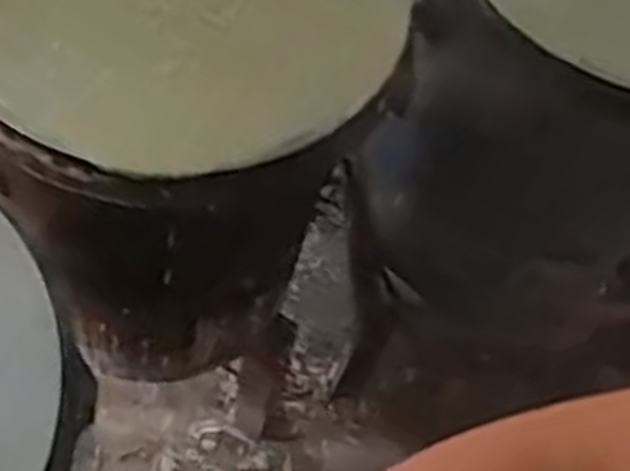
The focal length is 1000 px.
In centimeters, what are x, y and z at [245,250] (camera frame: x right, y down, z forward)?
(-6.6, 1.4, 94.7)

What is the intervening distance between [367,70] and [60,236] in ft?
0.988

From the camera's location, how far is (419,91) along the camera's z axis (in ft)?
2.685

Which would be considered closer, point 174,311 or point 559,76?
point 559,76

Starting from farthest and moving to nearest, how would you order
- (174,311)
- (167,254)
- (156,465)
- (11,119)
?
(156,465)
(174,311)
(167,254)
(11,119)

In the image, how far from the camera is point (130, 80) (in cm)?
76.7

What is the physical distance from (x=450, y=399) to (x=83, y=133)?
1.015 m

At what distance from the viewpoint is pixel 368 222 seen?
4.127 feet

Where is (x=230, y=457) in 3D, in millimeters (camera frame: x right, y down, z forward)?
(-126, 328, 1463)

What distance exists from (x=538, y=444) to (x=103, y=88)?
0.461 m

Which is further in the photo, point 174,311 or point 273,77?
point 174,311

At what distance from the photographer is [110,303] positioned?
96.9 cm

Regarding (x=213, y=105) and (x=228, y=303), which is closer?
(x=213, y=105)

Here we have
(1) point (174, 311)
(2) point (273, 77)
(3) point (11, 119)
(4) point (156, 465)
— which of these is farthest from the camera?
(4) point (156, 465)

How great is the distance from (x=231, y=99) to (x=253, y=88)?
0.072 ft

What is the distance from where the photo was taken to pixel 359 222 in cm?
126.2

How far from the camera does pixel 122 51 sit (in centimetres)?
78.3

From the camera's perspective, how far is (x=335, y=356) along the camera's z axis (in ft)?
5.138

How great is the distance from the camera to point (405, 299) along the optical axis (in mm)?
1348

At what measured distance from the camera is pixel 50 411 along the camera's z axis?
0.634m

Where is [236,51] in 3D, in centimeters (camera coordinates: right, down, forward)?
(-6.3, -14.7, 80.0)

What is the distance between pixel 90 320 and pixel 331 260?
68.1 cm

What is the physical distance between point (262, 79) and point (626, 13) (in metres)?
0.341
